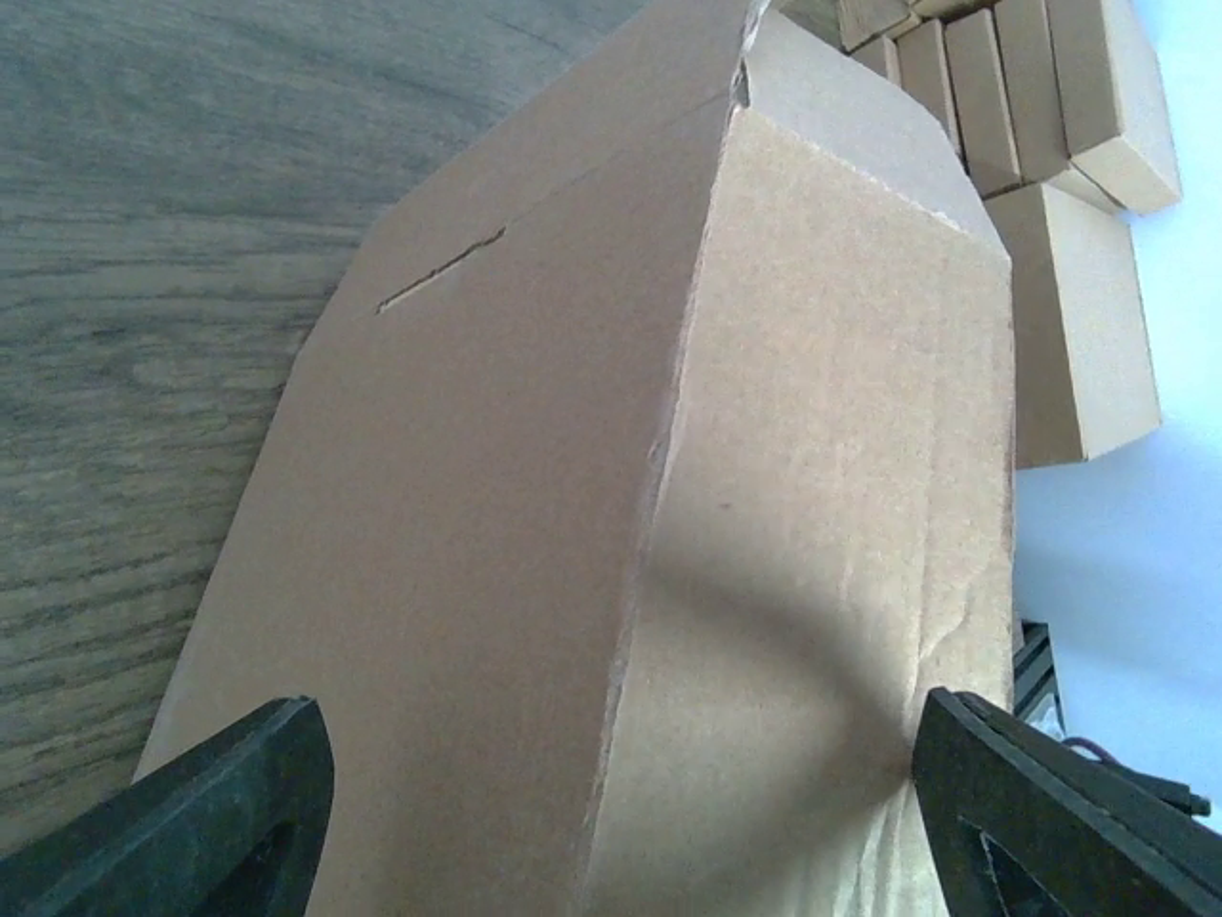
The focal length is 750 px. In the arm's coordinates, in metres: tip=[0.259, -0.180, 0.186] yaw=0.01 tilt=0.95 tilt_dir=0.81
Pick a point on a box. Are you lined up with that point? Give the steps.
Box: pixel (617, 543)
Going straight down, the gripper lands at: (623, 737)
Offset right in the image: about -0.007 m
Offset up in the image: about 0.024 m
Image right, in the arm's axes = (cos(yaw), sin(yaw)) = (cos(0.01), sin(0.01)) = (1.000, 0.010)
Image up, in the arm's axes = (-sin(yaw), cos(yaw)) = (-0.010, 1.000)
Move = offset right * image right + offset up * image up = -0.007 * (1.000, 0.010) + 0.024 * (-0.010, 1.000) = (-0.007, 0.024) m
Target = tip + move = (0.259, -0.180) + (-0.007, 0.024) = (0.252, -0.156) m
Distance to move = sqrt((-0.007)^2 + 0.024^2) = 0.025 m
Lined up (within 0.02 m)? 0.025 >= 0.02, so no
